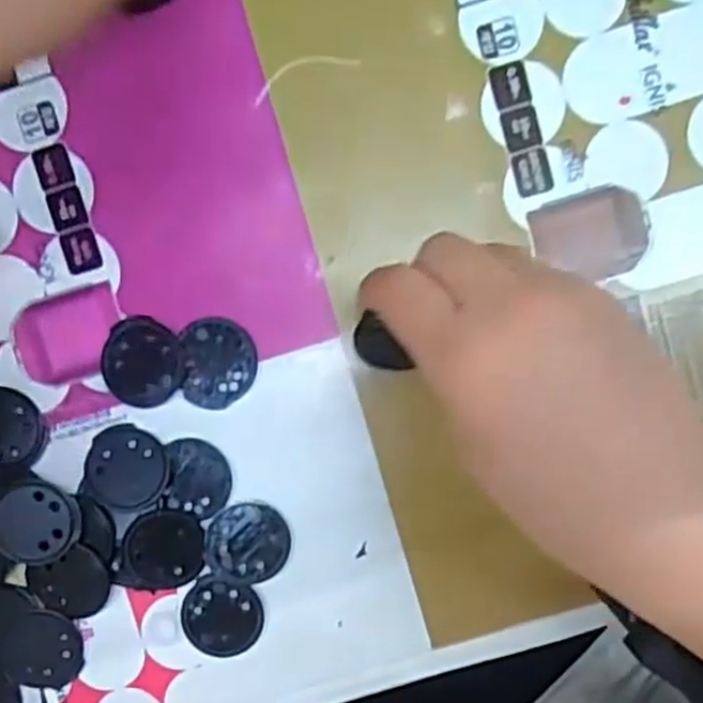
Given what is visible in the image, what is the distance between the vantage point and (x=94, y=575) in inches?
10.97

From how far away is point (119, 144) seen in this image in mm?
299

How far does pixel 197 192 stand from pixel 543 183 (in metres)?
0.118

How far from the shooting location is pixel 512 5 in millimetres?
300

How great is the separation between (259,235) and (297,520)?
0.100 m

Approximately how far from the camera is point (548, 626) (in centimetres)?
27.5

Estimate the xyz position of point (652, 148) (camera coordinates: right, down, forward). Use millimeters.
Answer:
(101, -64, 296)

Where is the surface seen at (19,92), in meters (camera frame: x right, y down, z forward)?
(-0.113, -0.083, 0.299)

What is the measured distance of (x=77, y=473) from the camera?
28.1cm

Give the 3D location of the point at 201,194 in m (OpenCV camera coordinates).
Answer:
(-0.052, -0.050, 0.297)

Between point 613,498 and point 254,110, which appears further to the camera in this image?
point 254,110

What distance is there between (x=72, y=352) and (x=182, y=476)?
58 mm

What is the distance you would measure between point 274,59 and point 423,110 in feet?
0.174

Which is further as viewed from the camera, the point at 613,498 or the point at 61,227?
the point at 61,227

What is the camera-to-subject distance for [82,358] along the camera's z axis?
29.1 centimetres

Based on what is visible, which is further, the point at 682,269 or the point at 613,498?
the point at 682,269

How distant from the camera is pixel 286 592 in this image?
28.1 centimetres

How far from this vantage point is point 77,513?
0.278m

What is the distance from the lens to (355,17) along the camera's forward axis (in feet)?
0.992

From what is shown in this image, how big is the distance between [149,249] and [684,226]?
7.22 inches

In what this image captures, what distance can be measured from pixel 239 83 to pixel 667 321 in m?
0.167
